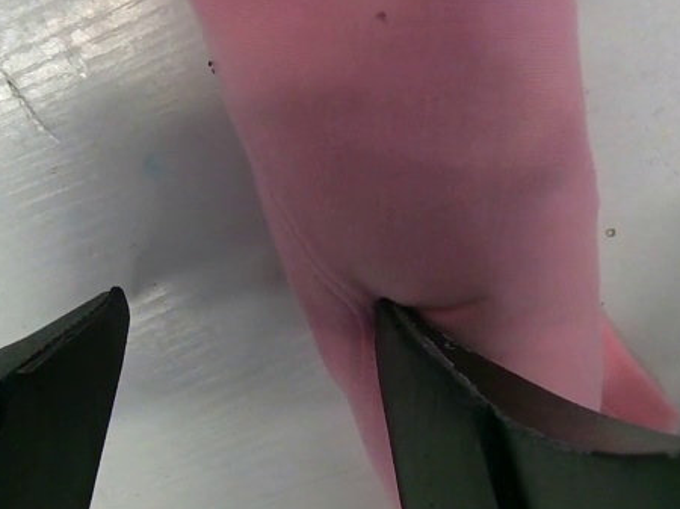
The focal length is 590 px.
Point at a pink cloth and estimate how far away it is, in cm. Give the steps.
Pixel: (387, 15)
Opposite edges: (258, 183), (583, 115)
Size in pixels = sqrt((583 - 258)**2 + (183 - 115)**2) = 332 px
Actual size ~ 8.3 cm
Depth = focal length * actual size / size in pixels = 590 * 8.3 / 332 = 14.8 cm
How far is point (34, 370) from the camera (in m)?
0.09
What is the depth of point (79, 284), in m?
0.16
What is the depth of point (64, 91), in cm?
14.0
